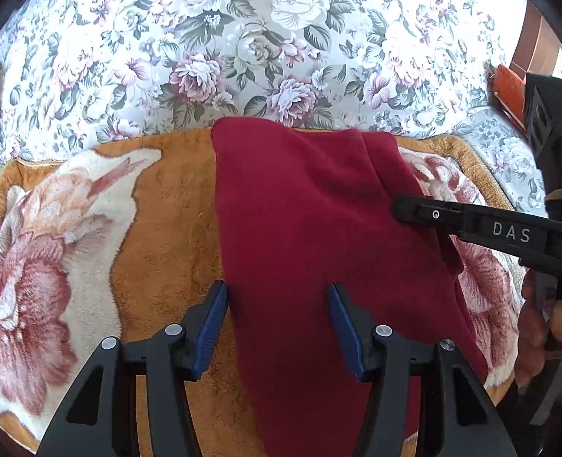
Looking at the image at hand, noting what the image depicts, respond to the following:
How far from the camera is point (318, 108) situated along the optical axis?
336mm

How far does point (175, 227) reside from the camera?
0.202 m

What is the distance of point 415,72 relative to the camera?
12.12 inches

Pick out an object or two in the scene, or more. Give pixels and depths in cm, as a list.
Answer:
- dark red fleece garment (310, 212): 13.7 cm
- orange-and-cream floral blanket (161, 220): 20.6 cm
- grey floral sheet (243, 65): 26.9 cm

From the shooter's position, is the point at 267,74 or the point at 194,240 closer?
the point at 194,240

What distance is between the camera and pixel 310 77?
29.7 centimetres

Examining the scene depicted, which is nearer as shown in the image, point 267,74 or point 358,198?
point 358,198

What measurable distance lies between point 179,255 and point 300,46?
33.7cm

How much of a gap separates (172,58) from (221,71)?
0.081 metres

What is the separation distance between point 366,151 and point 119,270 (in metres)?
0.240

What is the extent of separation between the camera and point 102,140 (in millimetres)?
281

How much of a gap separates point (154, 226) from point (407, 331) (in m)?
0.227

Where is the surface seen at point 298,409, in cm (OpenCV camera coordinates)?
(1.0, 9.2, 8.9)

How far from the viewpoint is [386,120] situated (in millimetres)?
361

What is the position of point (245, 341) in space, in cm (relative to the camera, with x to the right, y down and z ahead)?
(-1.8, 5.8, 10.6)

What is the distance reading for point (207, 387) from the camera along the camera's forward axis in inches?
4.88

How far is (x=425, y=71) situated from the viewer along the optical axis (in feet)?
1.004

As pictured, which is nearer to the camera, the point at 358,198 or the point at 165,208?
the point at 358,198
